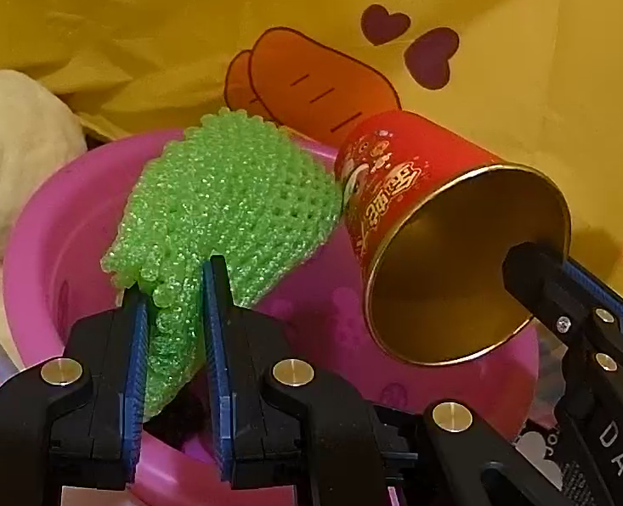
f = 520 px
Estimate how far from the lens the point at column 263, row 334 is. Answer in inches. 3.8 inches.
Can you tell me whether the point at column 432, row 82 or the point at column 567, row 235 is closer to the camera? The point at column 567, row 235.
Camera-wise, the point at column 550, row 244 or the point at column 115, row 169, which is closer? The point at column 550, row 244.
From where this photo was taken, how far away is the point at column 162, row 228, in inches? 4.8 inches.
